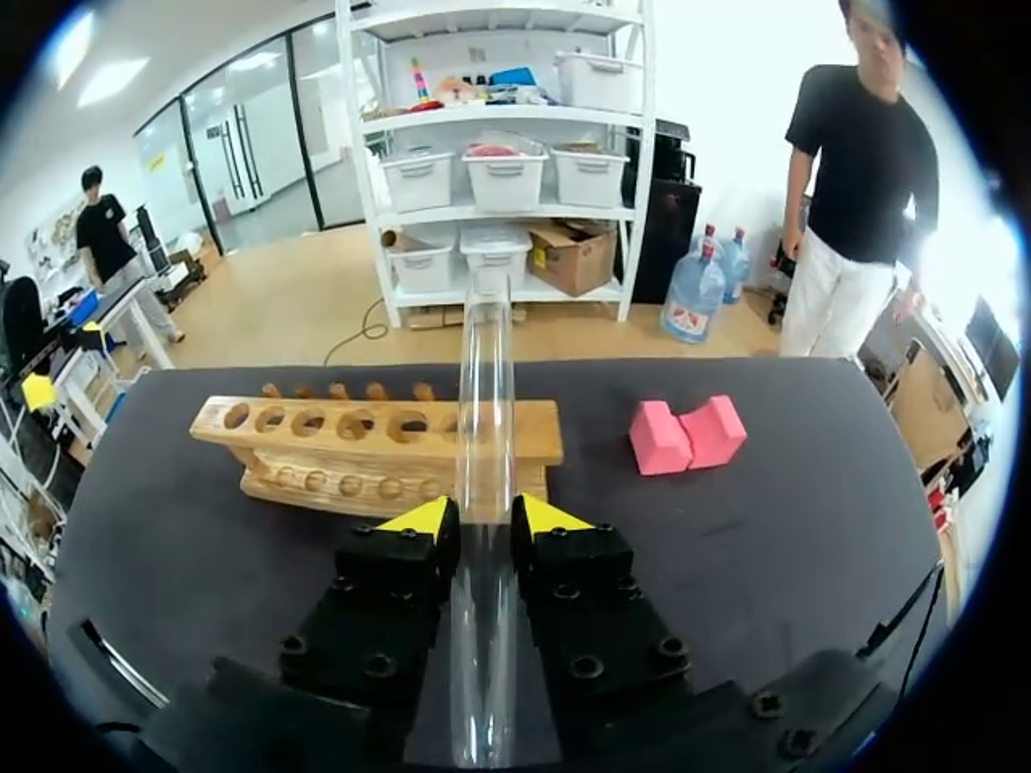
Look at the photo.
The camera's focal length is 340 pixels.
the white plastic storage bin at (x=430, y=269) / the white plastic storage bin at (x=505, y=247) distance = 348 mm
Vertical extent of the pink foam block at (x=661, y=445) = 39 mm
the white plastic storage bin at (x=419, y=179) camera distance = 1143 mm
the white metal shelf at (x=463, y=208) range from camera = 1239 mm
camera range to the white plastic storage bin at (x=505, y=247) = 1375 mm
